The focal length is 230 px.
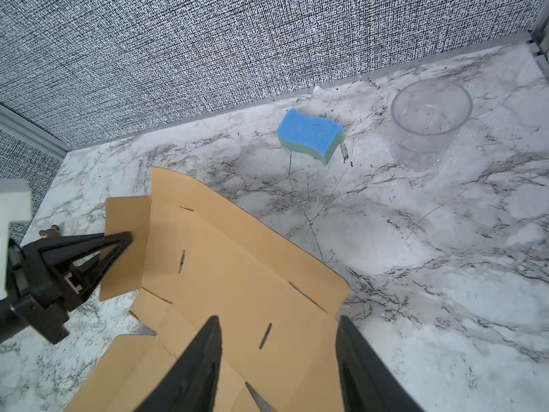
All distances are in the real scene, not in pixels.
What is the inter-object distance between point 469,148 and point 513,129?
0.057 m

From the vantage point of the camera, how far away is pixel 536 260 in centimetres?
25.0

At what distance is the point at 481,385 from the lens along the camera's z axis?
231mm

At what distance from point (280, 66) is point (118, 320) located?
0.540 m

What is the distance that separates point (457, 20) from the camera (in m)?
0.372

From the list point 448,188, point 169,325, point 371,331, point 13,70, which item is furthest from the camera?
point 13,70

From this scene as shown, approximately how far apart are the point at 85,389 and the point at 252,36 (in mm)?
576

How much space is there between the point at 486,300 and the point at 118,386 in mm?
476

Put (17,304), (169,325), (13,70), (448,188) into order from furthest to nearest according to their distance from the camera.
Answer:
(13,70) > (169,325) > (448,188) > (17,304)

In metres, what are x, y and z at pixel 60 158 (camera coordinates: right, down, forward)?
(-0.687, -0.144, 0.749)

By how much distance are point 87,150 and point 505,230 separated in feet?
3.058

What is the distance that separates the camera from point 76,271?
25.9 centimetres

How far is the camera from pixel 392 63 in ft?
1.443

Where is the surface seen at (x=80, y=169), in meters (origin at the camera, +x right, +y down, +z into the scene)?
(-0.541, -0.096, 0.651)

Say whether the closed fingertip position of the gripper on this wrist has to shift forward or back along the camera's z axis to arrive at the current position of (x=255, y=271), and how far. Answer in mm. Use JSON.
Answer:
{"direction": "forward", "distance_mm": 169}

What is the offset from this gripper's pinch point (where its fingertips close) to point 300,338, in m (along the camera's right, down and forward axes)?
(0.026, 0.082, 0.149)

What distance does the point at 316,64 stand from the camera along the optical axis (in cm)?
46.0

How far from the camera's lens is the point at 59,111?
630mm

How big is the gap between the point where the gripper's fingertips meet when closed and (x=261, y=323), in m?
0.191

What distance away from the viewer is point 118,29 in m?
0.436

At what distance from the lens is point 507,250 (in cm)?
26.2

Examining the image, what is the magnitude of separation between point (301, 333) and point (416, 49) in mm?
495

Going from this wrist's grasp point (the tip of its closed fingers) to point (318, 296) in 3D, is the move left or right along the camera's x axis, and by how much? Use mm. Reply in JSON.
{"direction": "right", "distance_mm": 41}

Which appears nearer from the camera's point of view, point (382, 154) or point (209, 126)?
point (382, 154)

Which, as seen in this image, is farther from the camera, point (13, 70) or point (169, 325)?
point (13, 70)

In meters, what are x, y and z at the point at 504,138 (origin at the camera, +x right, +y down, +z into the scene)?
(0.317, -0.087, 0.307)

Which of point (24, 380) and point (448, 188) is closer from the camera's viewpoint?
point (448, 188)
